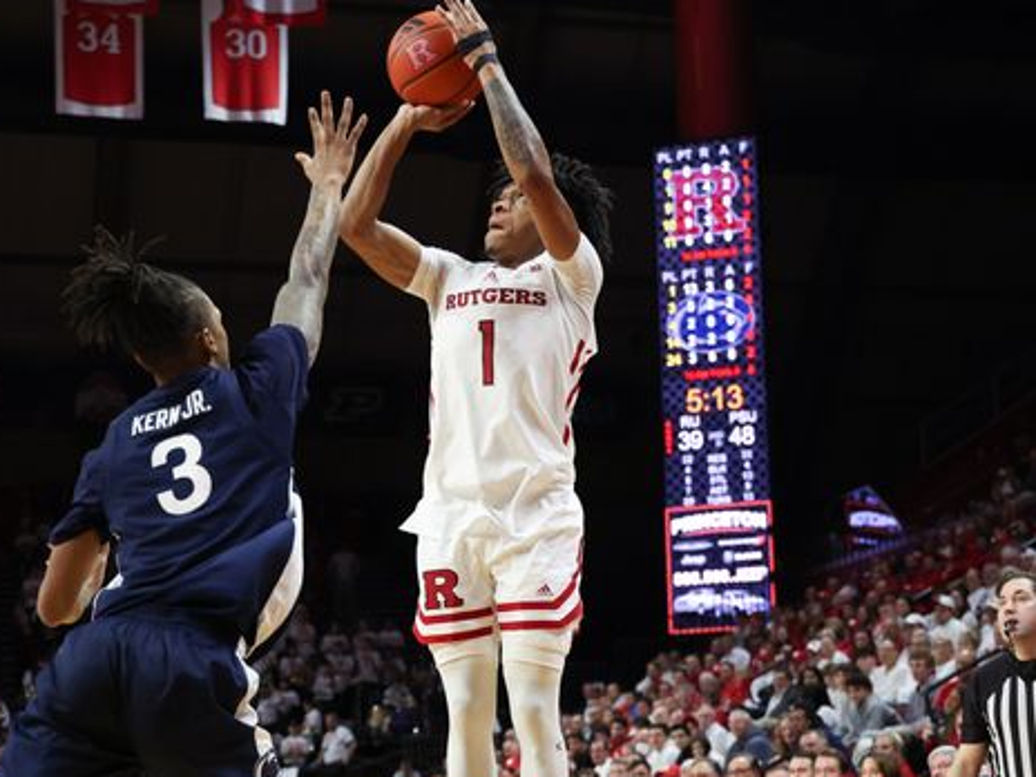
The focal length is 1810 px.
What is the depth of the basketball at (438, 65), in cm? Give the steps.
Opposite edges: (433, 10), (434, 108)
Actual span ≈ 26.0 cm
Span in pixels = √((434 − 433)² + (108 − 10)²) = 98 px
Depth = focal length × actual span ÷ span in pixels = 1810 × 26.0 ÷ 98 = 480.2 cm
